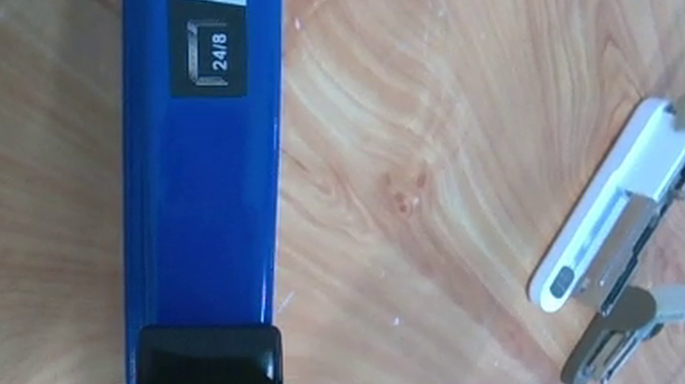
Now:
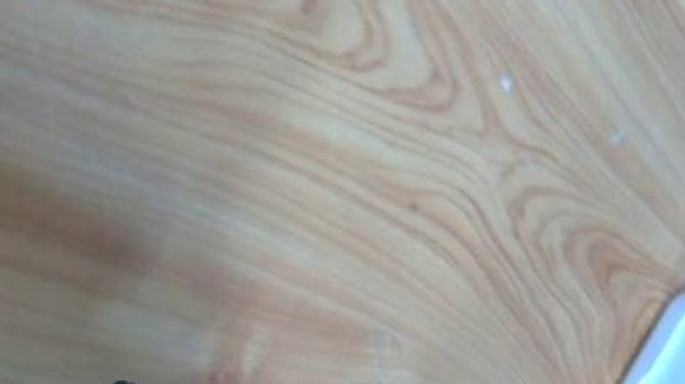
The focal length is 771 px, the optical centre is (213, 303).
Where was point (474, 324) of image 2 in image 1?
[504, 39]
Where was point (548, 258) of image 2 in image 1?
out of view
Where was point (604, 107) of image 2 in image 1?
out of view
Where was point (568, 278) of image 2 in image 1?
[578, 27]
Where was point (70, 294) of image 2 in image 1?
out of view
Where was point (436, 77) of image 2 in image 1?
out of view
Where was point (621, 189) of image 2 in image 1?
out of view
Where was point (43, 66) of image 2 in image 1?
out of view
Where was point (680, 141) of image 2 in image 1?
out of view
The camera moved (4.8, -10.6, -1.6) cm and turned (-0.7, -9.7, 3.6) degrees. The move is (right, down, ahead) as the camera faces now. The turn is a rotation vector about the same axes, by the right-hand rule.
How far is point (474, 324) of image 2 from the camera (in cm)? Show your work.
Same point in image 1: (504, 39)
Lens distortion: small
With the camera's turn undone = (504, 39) rotated by (0.7, 9.7, -3.6) degrees = (647, -18)
Disparity in y = -18 - 324 = -342 px
Pixels from centre = -18 - 303 = -321 px
Depth = (focal length × move down - pixels from centre × move ahead) / disparity = (771 × (-10.6) - (-321) × (-1.6)) / (-342) = (-8172.6 - 513.6) / (-342) = -8686.2 / (-342) = 25.4 cm
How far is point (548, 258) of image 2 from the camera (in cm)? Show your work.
Same point in image 1: out of view, so can't triangulate
Estimated depth ≈ 25.8 cm
